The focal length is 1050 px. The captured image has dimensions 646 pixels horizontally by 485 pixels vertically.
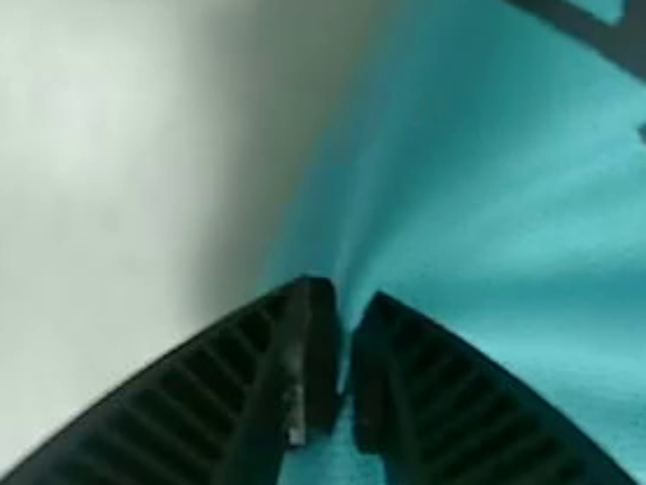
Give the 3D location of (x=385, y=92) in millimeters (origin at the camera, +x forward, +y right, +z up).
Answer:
(142, 9, 21)

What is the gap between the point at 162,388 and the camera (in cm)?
11.1

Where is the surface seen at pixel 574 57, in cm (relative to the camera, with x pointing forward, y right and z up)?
(13.4, 3.3, 2.4)

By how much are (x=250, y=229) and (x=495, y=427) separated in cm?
6.2

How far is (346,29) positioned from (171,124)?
28 millimetres

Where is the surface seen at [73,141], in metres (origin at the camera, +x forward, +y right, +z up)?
(0.151, -0.035, 0.014)

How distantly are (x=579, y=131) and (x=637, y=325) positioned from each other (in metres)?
0.029

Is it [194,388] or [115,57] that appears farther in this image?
[115,57]

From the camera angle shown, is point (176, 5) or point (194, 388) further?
point (176, 5)

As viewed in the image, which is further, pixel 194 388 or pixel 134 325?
pixel 134 325

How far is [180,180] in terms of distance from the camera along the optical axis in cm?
15.3

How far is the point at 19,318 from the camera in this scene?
16.3 cm

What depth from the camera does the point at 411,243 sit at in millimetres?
142

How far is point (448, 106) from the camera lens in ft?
0.455

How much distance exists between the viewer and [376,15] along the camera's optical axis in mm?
143

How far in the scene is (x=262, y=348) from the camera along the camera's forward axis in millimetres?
121

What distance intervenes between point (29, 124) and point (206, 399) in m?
0.060

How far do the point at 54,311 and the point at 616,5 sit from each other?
3.66 inches

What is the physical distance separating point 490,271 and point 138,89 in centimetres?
5.5

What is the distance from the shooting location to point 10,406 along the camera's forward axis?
0.169 metres

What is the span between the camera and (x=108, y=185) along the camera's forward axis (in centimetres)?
15.3
